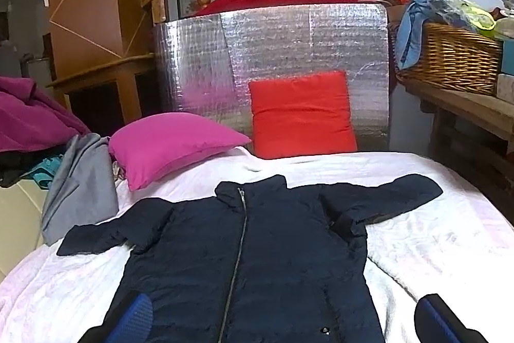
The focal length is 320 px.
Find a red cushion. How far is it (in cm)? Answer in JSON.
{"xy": [302, 113], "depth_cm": 120.1}
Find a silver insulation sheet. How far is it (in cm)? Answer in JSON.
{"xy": [276, 44], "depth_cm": 120.4}
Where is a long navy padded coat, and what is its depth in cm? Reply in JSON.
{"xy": [255, 291], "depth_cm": 51.3}
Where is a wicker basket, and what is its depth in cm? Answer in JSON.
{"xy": [456, 59], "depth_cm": 80.4}
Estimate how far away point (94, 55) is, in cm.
102.9
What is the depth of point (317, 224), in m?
0.677
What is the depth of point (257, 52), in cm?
122.4
